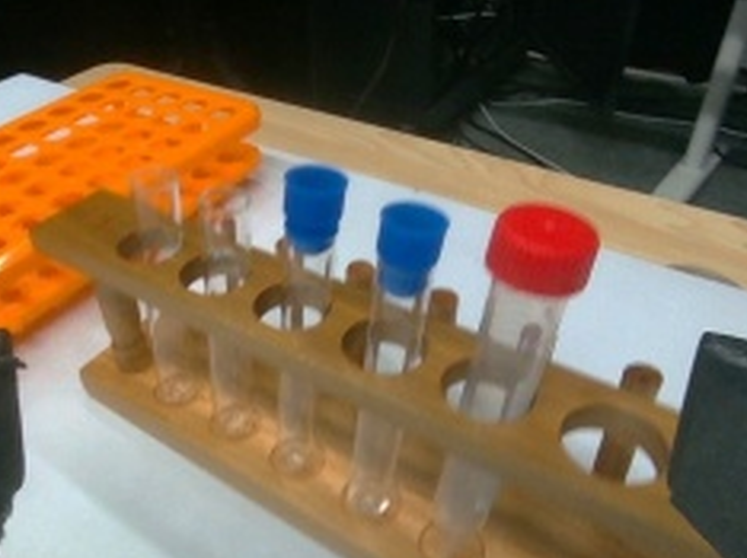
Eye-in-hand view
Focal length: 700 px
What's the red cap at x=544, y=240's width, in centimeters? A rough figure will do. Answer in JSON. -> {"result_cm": 2}
